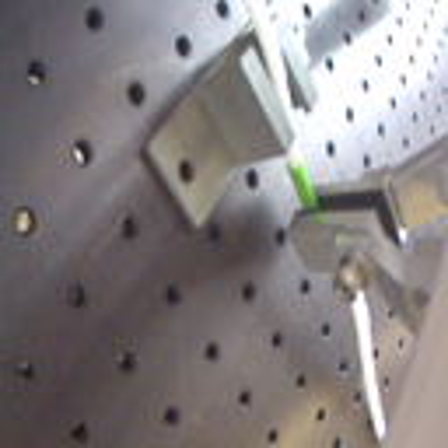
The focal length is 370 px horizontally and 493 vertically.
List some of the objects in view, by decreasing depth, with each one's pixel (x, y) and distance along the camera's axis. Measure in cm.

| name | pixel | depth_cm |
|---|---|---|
| metal bracket | [302, 85] | 13.1 |
| metal bracket | [232, 117] | 13.0 |

